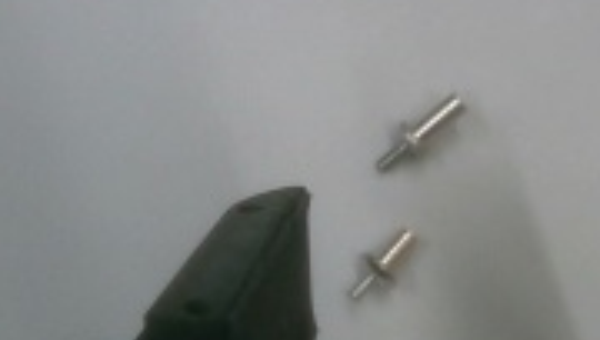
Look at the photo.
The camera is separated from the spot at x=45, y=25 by 15.9 cm.
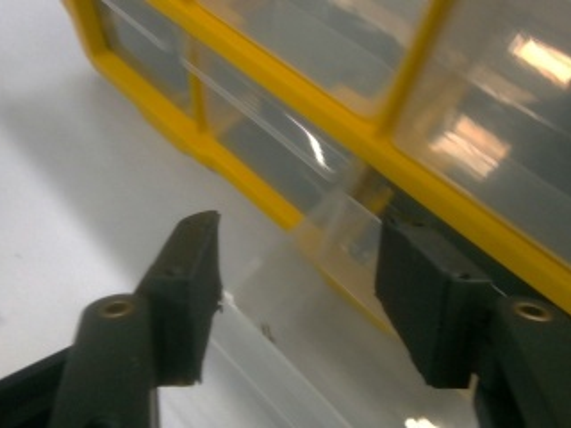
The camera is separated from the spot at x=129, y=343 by 5.8 cm.
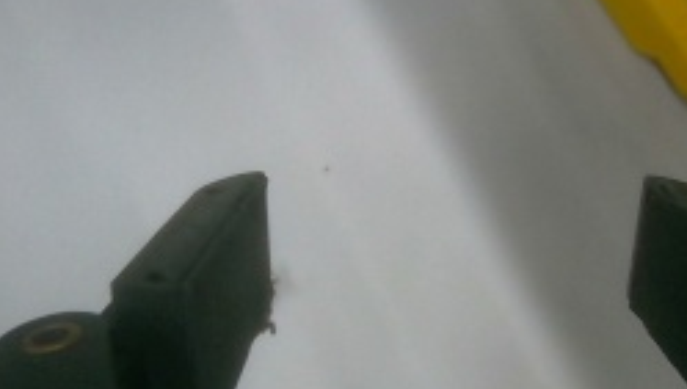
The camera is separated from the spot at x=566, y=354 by 19.0 cm.
